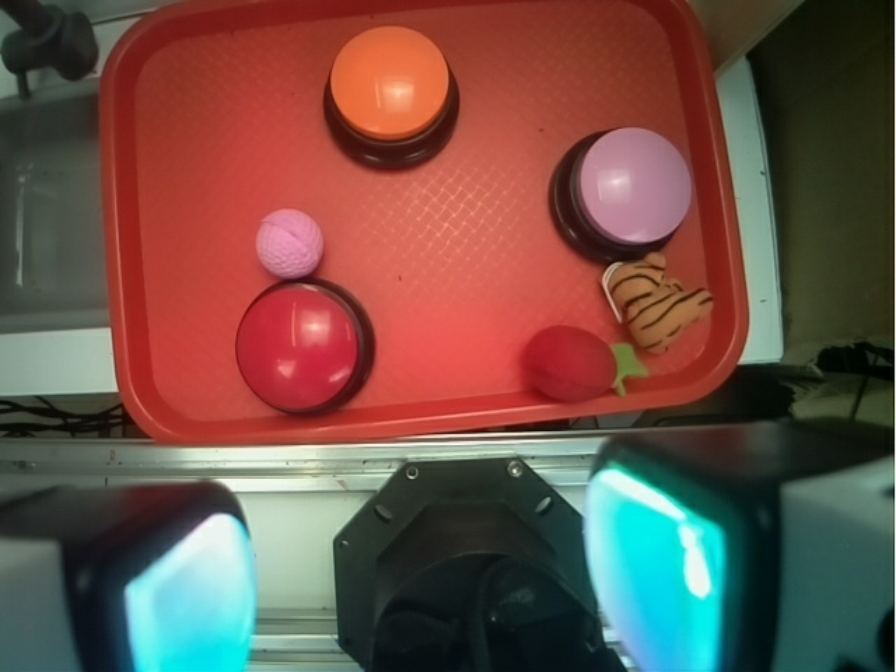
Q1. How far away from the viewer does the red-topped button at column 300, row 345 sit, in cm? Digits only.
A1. 26.2

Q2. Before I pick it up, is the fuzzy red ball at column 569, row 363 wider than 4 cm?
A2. yes

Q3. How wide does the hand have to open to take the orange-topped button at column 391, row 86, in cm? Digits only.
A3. 7.2

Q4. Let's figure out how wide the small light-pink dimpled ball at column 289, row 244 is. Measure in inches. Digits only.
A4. 1.5

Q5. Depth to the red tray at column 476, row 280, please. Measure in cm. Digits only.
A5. 29.7

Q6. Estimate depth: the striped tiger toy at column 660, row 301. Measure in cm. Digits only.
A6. 26.6

